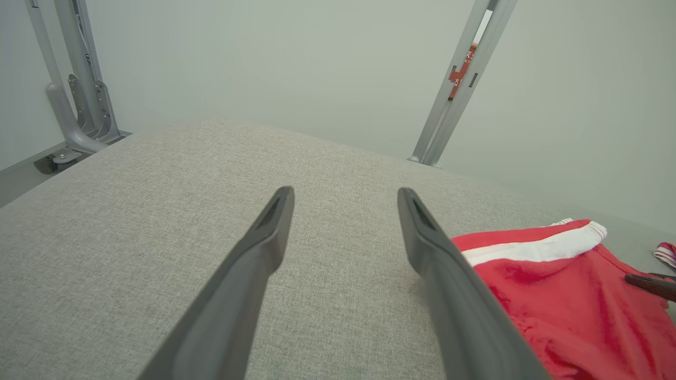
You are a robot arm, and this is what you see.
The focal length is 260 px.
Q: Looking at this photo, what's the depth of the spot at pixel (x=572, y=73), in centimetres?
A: 58.2 cm
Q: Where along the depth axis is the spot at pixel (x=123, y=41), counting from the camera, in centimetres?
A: 68.7 cm
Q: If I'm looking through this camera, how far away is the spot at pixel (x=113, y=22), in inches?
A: 26.1 in
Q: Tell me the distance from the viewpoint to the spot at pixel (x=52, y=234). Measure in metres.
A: 0.207 m
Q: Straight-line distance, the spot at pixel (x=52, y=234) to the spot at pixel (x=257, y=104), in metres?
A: 0.598 m
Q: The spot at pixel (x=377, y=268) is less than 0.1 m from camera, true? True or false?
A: false
